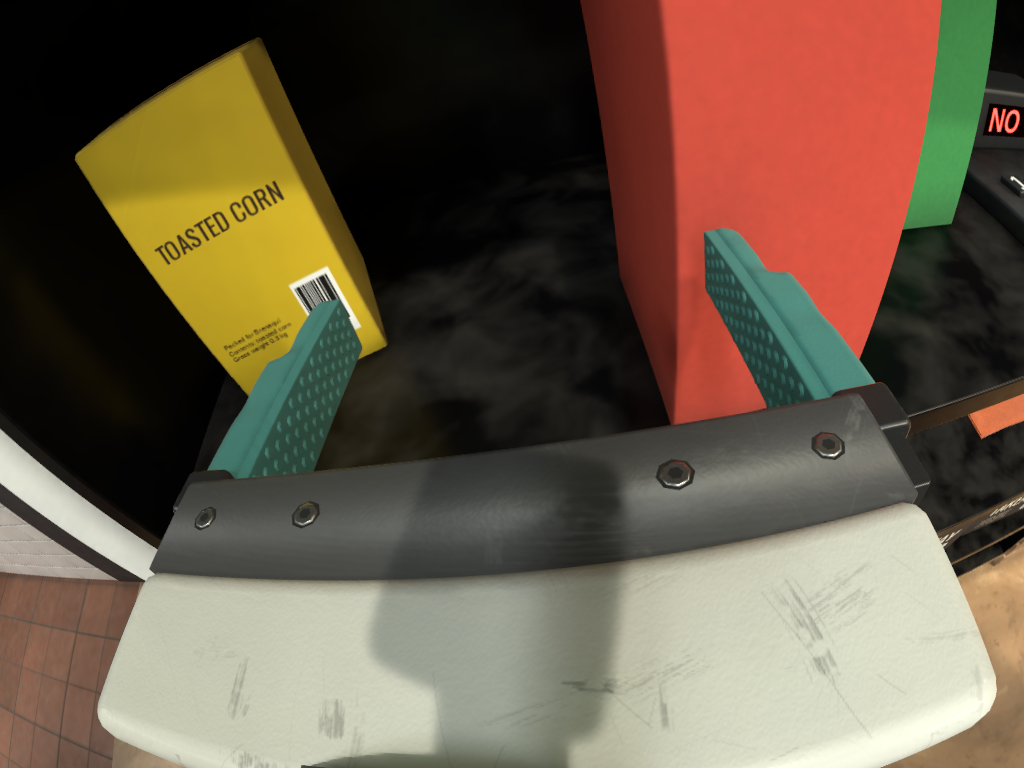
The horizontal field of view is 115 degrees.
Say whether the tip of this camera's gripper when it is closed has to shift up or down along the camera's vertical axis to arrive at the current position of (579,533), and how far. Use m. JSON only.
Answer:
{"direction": "down", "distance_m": 0.045}

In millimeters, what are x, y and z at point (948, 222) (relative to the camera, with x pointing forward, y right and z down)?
(280, 340, -126)

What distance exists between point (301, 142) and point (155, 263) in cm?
12.1

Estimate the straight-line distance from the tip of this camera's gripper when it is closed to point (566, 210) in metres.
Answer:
0.26

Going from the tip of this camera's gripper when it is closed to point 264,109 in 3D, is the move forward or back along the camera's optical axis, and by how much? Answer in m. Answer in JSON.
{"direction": "forward", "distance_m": 0.047}

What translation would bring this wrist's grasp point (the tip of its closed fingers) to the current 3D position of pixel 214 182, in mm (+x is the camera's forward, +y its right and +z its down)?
(59, -150, -71)

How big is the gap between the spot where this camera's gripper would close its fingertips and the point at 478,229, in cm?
25.9

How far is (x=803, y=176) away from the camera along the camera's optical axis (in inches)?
5.36

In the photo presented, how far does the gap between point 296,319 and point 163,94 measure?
15.0 cm

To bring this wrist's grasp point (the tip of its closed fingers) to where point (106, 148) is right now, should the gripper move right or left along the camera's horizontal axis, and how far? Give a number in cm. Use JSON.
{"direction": "left", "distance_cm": 19.6}

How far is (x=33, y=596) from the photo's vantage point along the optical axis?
131.9cm

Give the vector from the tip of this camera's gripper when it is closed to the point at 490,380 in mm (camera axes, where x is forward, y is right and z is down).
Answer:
(133, -15, 26)

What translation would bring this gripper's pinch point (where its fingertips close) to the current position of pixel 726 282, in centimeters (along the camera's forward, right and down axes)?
(-2.9, 5.2, 0.2)

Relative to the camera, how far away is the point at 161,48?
27.6 cm

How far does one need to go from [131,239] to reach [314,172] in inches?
4.97

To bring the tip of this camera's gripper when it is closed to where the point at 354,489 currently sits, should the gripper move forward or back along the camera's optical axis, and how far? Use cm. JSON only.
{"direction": "back", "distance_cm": 8.1}

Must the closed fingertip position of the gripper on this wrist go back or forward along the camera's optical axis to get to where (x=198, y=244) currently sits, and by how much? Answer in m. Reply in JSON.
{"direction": "forward", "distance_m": 0.076}

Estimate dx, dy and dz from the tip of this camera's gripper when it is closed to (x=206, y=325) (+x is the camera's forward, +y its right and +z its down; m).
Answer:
(0.108, -0.179, -0.006)

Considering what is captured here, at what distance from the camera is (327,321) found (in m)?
0.14

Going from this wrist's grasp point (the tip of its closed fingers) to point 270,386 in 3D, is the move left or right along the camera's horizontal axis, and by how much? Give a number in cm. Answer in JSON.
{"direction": "left", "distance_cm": 6.4}
